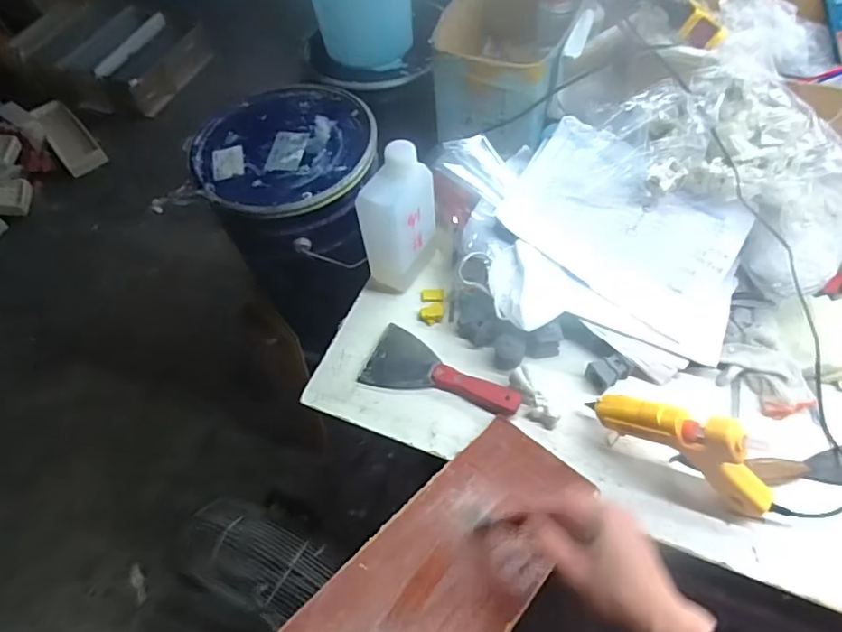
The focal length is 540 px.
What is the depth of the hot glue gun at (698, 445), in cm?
58.9
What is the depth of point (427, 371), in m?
0.714
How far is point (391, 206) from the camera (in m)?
0.702
